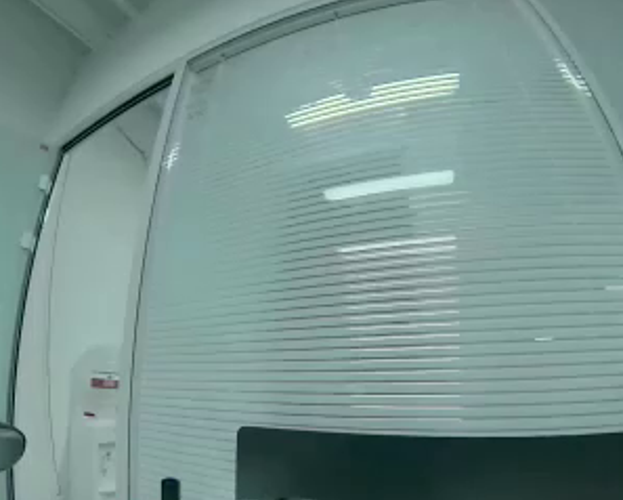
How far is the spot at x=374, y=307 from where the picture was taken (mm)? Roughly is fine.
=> 597mm
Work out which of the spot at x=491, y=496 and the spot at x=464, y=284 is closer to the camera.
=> the spot at x=491, y=496
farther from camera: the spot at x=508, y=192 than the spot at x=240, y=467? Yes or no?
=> yes
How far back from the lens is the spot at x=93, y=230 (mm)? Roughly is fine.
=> 1975mm
